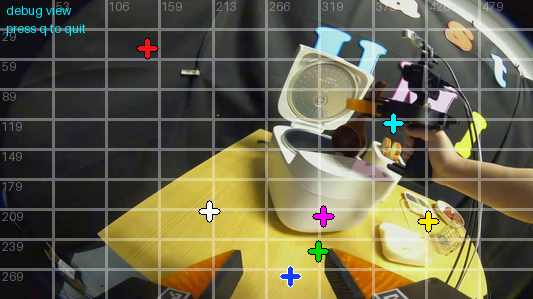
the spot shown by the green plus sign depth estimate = 31cm
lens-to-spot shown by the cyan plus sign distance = 73cm
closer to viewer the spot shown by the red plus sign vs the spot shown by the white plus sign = the spot shown by the white plus sign
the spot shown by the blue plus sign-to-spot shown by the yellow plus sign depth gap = 23cm
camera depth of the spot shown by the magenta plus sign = 32cm
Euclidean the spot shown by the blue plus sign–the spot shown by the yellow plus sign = 63cm
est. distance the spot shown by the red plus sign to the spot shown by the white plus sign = 69cm
